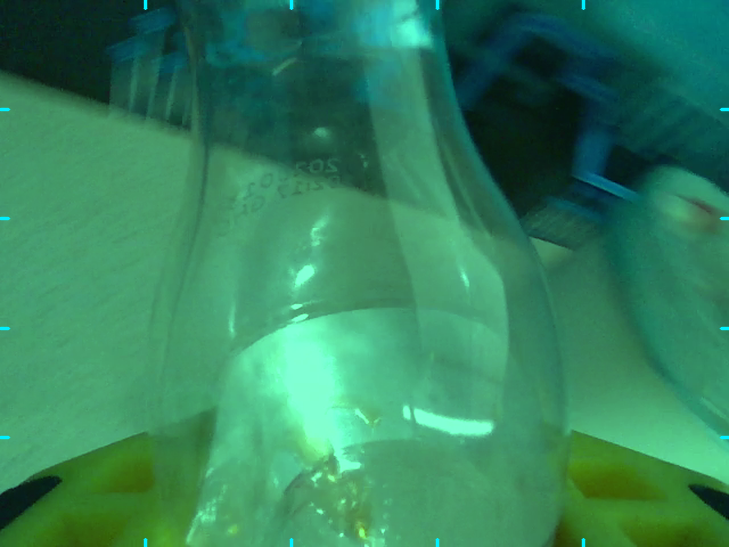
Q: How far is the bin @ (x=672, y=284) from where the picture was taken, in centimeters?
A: 28.5 cm
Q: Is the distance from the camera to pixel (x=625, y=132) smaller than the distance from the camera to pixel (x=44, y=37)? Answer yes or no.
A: no
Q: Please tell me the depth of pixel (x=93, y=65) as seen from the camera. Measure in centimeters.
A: 44.1 cm
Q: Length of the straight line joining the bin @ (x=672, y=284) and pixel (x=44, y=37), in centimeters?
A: 56.6 cm
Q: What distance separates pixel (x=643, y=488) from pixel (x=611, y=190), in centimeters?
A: 73.3 cm
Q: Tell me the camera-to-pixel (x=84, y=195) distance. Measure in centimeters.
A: 42.7 cm
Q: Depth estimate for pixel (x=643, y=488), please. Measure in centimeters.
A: 6.1 cm
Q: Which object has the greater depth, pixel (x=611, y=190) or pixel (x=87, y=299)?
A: pixel (x=611, y=190)
